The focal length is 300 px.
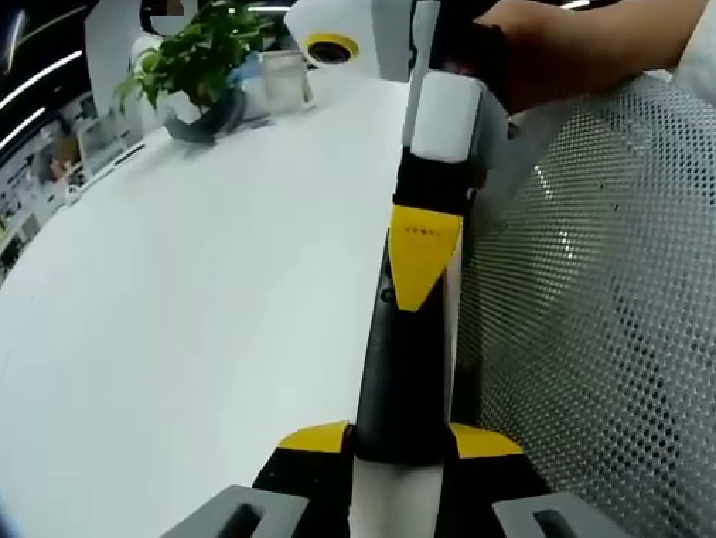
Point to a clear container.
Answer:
(282, 84)

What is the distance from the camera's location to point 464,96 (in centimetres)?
8.1

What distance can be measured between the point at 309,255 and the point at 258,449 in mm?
134

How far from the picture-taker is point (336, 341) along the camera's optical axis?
0.159 metres

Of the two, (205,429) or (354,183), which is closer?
(205,429)

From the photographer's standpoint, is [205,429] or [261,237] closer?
[205,429]

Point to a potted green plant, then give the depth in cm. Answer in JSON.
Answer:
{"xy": [197, 60], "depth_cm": 43.0}

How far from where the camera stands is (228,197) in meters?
0.302

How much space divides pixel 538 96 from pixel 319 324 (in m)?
0.184

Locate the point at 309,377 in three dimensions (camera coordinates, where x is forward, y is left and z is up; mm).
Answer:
(146, 26, -55)

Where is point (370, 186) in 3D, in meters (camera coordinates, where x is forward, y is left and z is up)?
(0.275, -0.010, 0.078)

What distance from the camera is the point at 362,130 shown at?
0.402 meters

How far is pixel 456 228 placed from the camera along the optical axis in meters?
0.103

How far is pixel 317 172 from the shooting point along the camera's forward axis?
1.029 feet

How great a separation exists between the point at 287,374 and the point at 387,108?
49.5 centimetres

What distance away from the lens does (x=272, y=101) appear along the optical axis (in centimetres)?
53.0

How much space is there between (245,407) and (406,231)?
11.8 cm

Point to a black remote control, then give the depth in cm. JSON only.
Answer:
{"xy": [399, 364], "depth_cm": 10.9}

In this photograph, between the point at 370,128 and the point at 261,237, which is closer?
the point at 261,237

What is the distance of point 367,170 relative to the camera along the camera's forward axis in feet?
0.988
